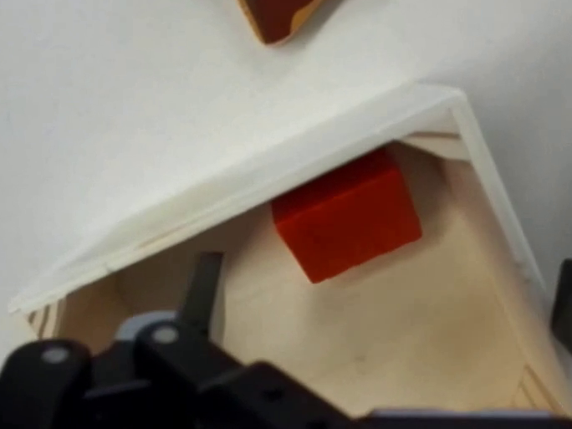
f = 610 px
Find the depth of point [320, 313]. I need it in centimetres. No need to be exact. Depth: 23 centimetres.
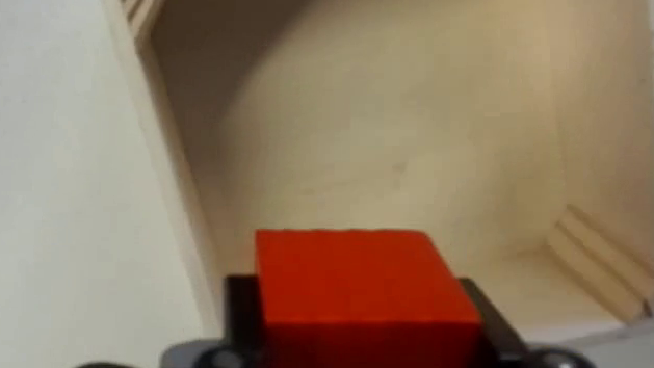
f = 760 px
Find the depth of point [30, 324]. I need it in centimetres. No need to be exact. Depth: 26 centimetres.
